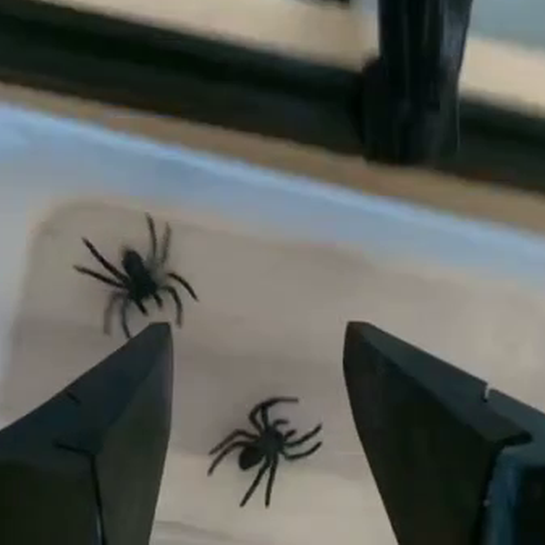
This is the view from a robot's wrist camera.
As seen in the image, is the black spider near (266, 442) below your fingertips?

Yep

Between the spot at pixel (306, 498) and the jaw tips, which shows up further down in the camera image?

The spot at pixel (306, 498)

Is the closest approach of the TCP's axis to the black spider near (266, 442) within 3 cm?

Nope

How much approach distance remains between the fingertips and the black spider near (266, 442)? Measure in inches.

1.2 in

